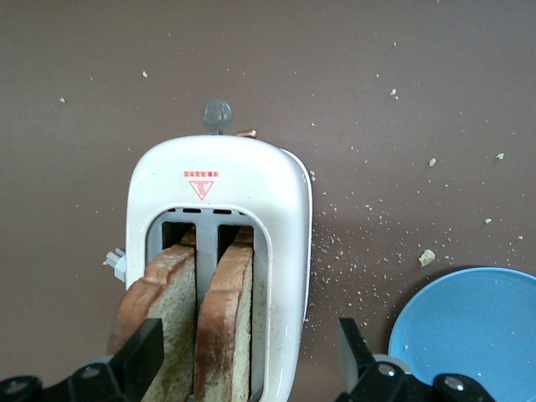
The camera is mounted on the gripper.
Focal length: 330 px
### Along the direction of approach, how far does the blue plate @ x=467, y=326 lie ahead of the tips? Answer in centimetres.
About 18.2 cm.

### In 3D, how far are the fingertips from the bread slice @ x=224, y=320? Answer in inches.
Approximately 0.6 in.

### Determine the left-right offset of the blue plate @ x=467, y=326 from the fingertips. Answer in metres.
Looks like 0.226 m right.

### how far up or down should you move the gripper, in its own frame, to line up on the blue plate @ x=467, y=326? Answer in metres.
Move 0.088 m down.

